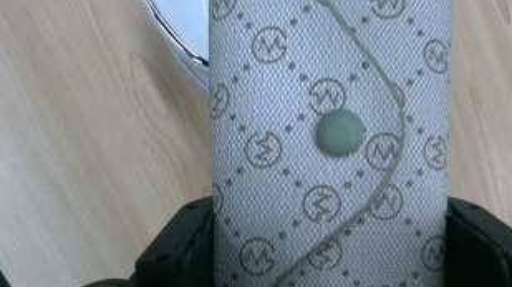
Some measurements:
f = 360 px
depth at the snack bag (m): Snack bag not found
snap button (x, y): (330,148)
